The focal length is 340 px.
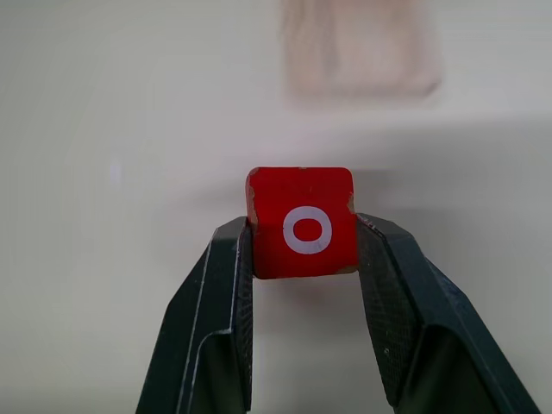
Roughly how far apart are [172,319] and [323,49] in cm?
12.8

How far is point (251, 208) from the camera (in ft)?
0.321

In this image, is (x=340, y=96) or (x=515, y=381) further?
(x=340, y=96)

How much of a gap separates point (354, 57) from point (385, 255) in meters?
0.104

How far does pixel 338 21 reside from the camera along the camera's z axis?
0.150 meters

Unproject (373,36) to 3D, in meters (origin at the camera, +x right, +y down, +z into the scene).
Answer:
(0.044, -0.075, 0.148)

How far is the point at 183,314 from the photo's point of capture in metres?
0.063

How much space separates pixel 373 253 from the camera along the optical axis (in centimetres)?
8.1

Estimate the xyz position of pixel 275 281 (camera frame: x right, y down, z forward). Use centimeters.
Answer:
(0.1, 2.4, 11.0)

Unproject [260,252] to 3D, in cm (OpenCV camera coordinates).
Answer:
(-0.3, 1.3, 9.5)

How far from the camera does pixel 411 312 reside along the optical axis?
0.060 meters

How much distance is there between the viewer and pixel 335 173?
0.102 meters

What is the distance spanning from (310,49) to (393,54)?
36 millimetres

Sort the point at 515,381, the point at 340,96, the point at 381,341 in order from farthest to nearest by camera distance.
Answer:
the point at 340,96 > the point at 381,341 > the point at 515,381

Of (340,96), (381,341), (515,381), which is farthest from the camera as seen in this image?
(340,96)

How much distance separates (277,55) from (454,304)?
0.122 meters

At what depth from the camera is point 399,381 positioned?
65 millimetres

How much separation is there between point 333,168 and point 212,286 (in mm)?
55

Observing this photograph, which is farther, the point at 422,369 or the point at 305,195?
the point at 305,195

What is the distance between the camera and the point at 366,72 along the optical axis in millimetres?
141

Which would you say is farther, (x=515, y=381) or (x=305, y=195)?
(x=305, y=195)

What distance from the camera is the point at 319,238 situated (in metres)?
0.096
